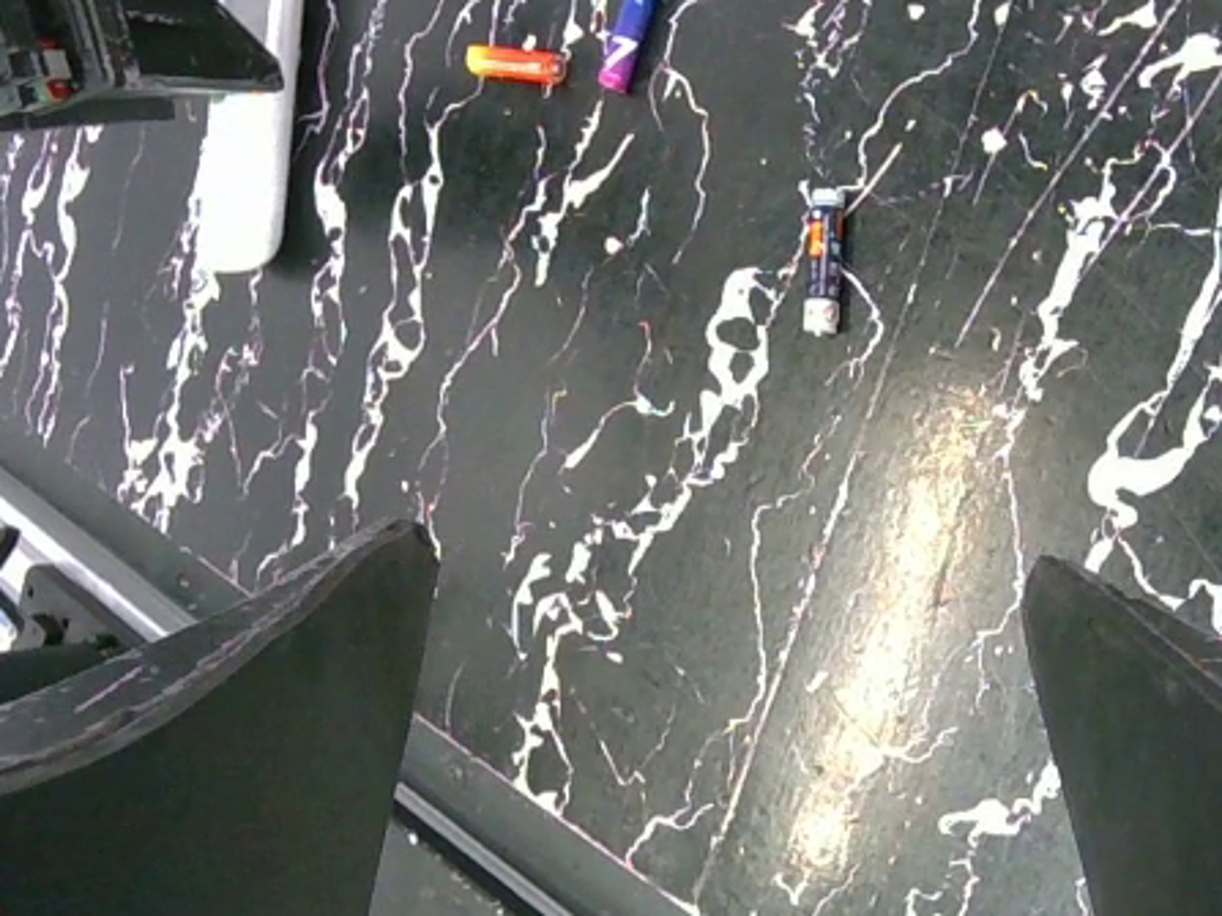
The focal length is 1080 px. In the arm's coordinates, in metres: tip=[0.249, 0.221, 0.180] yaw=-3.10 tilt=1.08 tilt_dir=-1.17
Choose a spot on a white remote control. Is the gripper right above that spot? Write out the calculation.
White remote control: pixel (244, 157)
Going straight down, the gripper lands at: (1068, 573)
Error right in the image ~ -0.329 m
Error up in the image ~ 0.176 m
Image right, in the arm's axes = (cos(yaw), sin(yaw)) = (cos(-3.10), sin(-3.10)) = (-0.999, -0.042)
Image up, in the arm's axes = (-sin(yaw), cos(yaw)) = (0.042, -0.999)
Move = error right * image right + error up * image up = -0.329 * (-0.999, -0.042) + 0.176 * (0.042, -0.999) = (0.336, -0.162) m
Goal = tip + move = (0.249, 0.221) + (0.336, -0.162) = (0.585, 0.059) m
Length of the move = sqrt(0.336**2 + (-0.162)**2) = 0.373 m
Lined up (within 0.02 m)? 0.373 >= 0.02, so no
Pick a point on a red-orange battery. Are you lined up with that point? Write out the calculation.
Red-orange battery: pixel (487, 61)
Going straight down, the gripper lands at: (1068, 573)
Error right in the image ~ -0.199 m
Error up in the image ~ 0.188 m
Image right, in the arm's axes = (cos(yaw), sin(yaw)) = (cos(-3.10), sin(-3.10)) = (-0.999, -0.042)
Image up, in the arm's axes = (-sin(yaw), cos(yaw)) = (0.042, -0.999)
Move = error right * image right + error up * image up = -0.199 * (-0.999, -0.042) + 0.188 * (0.042, -0.999) = (0.207, -0.179) m
Goal = tip + move = (0.249, 0.221) + (0.207, -0.179) = (0.456, 0.042) m
Length of the move = sqrt(0.207**2 + (-0.179)**2) = 0.274 m
Lined up (within 0.02 m)? 0.274 >= 0.02, so no
